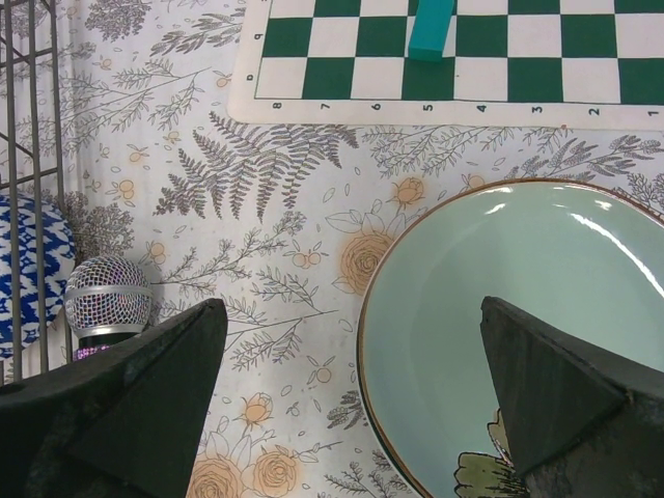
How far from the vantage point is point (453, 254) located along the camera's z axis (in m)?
0.280

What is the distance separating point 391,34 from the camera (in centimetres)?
33.9

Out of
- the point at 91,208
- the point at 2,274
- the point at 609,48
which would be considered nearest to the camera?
the point at 2,274

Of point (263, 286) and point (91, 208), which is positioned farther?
point (91, 208)

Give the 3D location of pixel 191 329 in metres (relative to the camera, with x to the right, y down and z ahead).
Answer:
(-0.037, 0.021, 0.120)

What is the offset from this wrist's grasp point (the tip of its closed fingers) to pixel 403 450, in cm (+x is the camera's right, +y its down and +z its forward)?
(3.1, 8.8, 8.7)

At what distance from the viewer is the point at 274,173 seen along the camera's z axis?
326mm

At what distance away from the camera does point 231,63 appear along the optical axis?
1.180 feet

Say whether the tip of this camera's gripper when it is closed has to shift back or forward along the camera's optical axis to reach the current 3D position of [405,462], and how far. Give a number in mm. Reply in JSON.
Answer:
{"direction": "forward", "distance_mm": 84}

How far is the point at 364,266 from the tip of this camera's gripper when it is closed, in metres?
0.147

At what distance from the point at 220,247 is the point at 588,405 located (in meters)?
0.272

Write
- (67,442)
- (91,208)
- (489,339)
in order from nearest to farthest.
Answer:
(67,442) < (489,339) < (91,208)

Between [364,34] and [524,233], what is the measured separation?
7.64 inches

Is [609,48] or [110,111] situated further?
[110,111]

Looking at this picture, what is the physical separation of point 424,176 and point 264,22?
0.616 ft

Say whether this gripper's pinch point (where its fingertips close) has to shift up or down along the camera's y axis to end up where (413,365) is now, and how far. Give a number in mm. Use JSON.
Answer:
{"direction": "down", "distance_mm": 51}

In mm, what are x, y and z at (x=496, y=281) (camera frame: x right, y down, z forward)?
(103, 20, 275)

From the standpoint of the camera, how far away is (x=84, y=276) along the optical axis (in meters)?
0.275

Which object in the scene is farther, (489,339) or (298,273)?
(298,273)

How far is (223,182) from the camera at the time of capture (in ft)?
1.089

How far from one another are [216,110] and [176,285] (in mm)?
137

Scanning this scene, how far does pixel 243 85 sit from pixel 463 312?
235 millimetres

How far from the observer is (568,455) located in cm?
8.6

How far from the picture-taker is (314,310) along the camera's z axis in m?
0.293

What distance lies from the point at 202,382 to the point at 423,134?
0.242 metres

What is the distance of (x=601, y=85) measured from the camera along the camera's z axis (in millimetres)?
298

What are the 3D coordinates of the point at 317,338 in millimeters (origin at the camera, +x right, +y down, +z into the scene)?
(-9, 58, 288)
